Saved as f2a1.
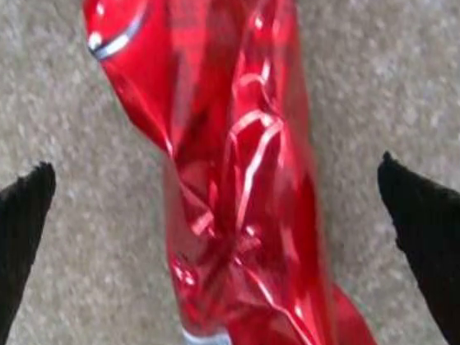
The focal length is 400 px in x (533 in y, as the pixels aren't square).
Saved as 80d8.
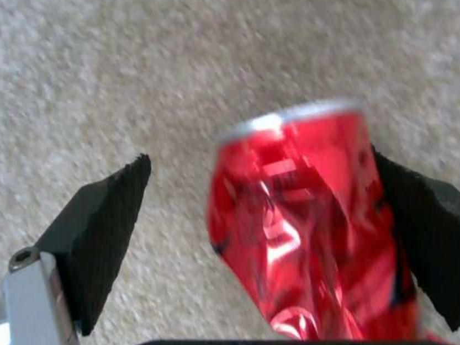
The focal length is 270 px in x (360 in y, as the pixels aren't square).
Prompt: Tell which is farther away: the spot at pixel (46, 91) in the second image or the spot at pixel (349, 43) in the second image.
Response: the spot at pixel (46, 91) in the second image

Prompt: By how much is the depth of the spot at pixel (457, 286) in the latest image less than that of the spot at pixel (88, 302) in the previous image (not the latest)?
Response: 8 centimeters

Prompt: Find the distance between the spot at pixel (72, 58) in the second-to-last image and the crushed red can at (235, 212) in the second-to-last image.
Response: 8 centimeters

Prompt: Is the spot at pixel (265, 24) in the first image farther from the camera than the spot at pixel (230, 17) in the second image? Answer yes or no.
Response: no

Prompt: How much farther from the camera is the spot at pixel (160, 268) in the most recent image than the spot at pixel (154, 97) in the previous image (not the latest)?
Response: 6 centimeters

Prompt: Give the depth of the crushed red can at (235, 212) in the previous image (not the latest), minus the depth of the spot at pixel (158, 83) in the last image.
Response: -3 centimeters

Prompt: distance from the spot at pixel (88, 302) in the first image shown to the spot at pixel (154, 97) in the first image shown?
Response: 9 centimeters

